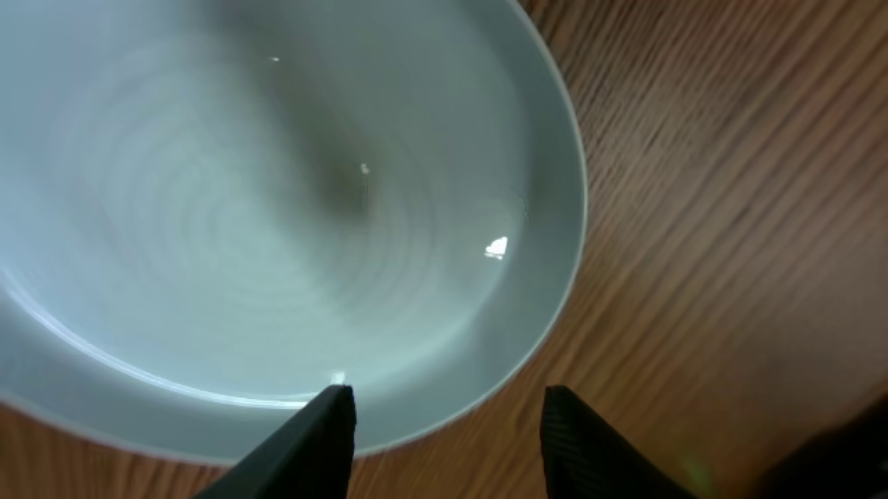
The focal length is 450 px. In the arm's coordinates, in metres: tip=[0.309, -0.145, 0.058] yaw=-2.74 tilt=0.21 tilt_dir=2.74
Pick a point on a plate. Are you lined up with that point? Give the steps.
Plate: at (294, 172)
Going straight down, the gripper lands at: (411, 241)
Gap right in the image ≈ -0.033 m
Gap up in the image ≈ 0.026 m
Image right, in the arm's axes = (cos(yaw), sin(yaw)) = (cos(-2.74), sin(-2.74)) = (-0.920, -0.391)
Image up, in the arm's axes = (-sin(yaw), cos(yaw)) = (0.391, -0.920)
Move = gap right × image right + gap up × image up = -0.033 × (-0.920, -0.391) + 0.026 × (0.391, -0.920) = (0.041, -0.011) m
New position = tip + move = (0.309, -0.145) + (0.041, -0.011) = (0.350, -0.156) m
Distance to move = √(0.041² + (-0.011)²) = 0.042 m
Lined up (within 0.02 m)? 0.042 ≥ 0.02, so no
